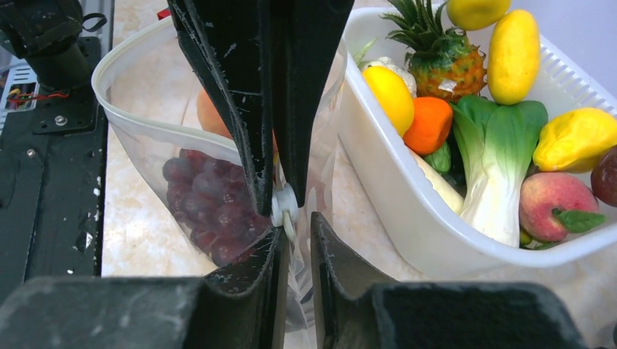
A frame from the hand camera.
<question>Estimate the camera's range to the pineapple.
Options: 40.1 cm | 59.4 cm</question>
<answer>40.1 cm</answer>
<question>For alignment with the pineapple, is a rightward move of the end effector required?
Options: Yes | No</question>
<answer>Yes</answer>
<question>Left or right of the gripper: the peach @ (554, 190)?
Options: right | left</question>
<answer>right</answer>
<question>If the hand keeps moving straight where it points, how far until the fingertips are level with the peach @ (554, 190)?
Options: 10.7 cm | 5.2 cm | 22.0 cm</question>
<answer>10.7 cm</answer>
